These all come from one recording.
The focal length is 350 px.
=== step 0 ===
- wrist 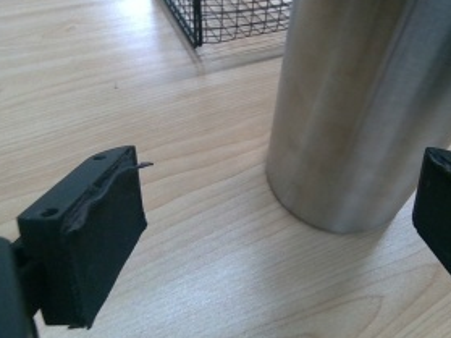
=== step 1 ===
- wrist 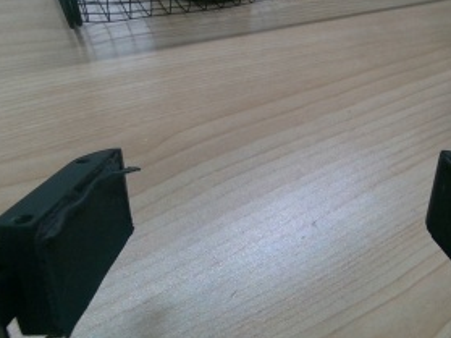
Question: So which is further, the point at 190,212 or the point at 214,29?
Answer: Looks like the point at 214,29.

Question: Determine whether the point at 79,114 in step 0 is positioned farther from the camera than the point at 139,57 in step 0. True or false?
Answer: false

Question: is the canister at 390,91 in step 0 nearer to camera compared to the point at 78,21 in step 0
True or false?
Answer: true

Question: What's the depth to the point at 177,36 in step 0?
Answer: About 30.8 cm.

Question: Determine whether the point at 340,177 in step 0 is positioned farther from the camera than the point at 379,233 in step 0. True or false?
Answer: false

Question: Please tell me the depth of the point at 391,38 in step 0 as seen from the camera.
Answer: Looks like 10.5 cm.

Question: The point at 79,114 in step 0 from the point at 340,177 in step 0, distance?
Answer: 18.3 cm

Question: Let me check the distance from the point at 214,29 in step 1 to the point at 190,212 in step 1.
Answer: approx 14.3 cm

